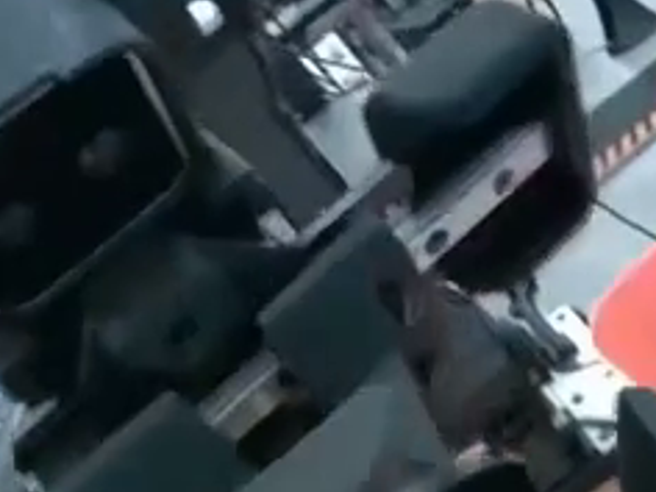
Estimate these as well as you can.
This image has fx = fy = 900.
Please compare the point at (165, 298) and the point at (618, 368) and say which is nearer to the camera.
The point at (165, 298)
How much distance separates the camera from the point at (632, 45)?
About 3786 millimetres
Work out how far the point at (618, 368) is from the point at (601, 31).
About 3813 millimetres
